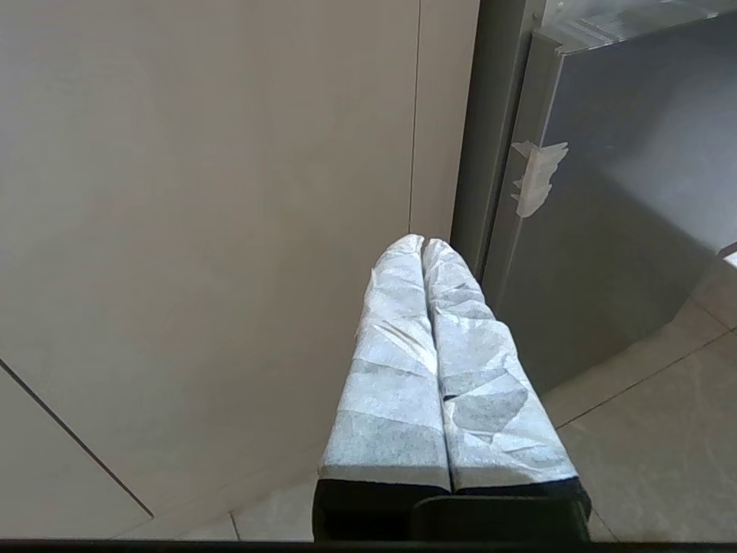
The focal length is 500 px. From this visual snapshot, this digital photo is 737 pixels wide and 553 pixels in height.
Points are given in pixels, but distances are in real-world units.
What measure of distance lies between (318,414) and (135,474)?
292 millimetres

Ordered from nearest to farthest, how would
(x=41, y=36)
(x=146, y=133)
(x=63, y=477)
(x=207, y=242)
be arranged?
(x=41, y=36) < (x=146, y=133) < (x=207, y=242) < (x=63, y=477)

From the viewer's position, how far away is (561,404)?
3.721ft

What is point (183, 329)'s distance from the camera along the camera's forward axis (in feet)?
1.918

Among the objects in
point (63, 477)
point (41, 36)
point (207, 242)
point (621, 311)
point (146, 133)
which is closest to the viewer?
point (41, 36)

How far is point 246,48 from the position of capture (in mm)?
410

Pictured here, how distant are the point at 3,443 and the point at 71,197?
337 millimetres

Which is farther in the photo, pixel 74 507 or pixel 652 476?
pixel 652 476

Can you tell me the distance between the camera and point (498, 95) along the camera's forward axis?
0.559 meters

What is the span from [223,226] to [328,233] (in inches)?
5.03

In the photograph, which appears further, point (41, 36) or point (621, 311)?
point (621, 311)

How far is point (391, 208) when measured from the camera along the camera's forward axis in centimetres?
61.7

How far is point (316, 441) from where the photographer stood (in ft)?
3.076

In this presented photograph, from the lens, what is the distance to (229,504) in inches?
37.49

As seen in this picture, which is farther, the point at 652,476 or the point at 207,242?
the point at 652,476

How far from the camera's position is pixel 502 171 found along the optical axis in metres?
0.618

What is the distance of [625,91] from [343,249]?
361 mm

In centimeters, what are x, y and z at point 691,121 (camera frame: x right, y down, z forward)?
(42.4, -20.3, 65.2)

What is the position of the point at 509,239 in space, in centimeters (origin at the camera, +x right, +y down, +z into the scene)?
(18.2, -4.8, 64.5)

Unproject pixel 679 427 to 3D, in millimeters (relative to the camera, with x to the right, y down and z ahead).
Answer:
(687, 334, 1089)

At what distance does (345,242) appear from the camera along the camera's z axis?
61.8cm

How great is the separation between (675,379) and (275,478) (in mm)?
941

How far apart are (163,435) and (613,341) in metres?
0.949
